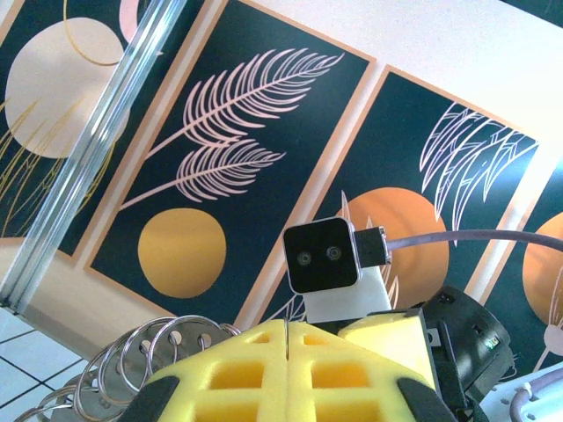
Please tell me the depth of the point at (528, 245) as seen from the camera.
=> Looking through the camera, the point at (528, 245) is about 631mm away.
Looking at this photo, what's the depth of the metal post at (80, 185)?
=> The range from the camera to the metal post at (80, 185) is 682mm.
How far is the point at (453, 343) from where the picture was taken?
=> Seen from the camera, the point at (453, 343) lies at a depth of 229mm.
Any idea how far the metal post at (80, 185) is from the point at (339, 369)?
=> The 3D distance between the metal post at (80, 185) and the point at (339, 369) comes to 738mm.
